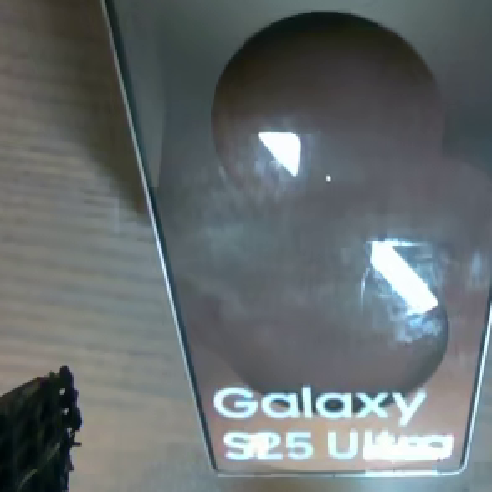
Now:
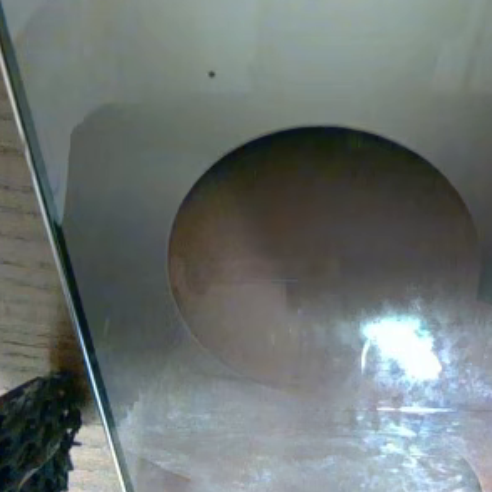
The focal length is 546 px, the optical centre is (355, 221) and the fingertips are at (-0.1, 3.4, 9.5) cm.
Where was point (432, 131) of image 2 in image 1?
[407, 10]
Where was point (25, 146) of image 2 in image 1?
[109, 27]
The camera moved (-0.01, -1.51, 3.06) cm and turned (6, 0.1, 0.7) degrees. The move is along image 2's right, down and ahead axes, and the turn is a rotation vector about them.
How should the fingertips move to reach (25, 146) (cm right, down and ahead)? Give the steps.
Same point in image 1: (109, 27)
Lens distortion: small
With the camera's turn undone = (109, 27) rotated by (-6, -0.1, -0.7) degrees = (113, 92)
Shift in x = 113 - 25 = 88 px
Pixels from centre = 113 - 355 = -242 px
Depth = (focal length * move right - pixels from centre * move ahead) / shift = (546 * (-0.01) - (-242) * 3.06) / 88 = (-5.46 - (-740.52)) / 88 = 735.06 / 88 = 8.4 cm
Right of the camera = (x - centre x) * depth / focal length = (25 - 355) * 8.4 / 546 = -5.1 cm
Down from the camera = (y - centre y) * depth / focal length = (146 - 221) * 8.4 / 546 = -1.2 cm
Offset = (right, down, depth) - fingertips = (-5.1, -1.2, 8.4) - (-0.1, 3.4, 9.5) = (-5.0, -4.6, -1.1) cm
Between the fingers? no
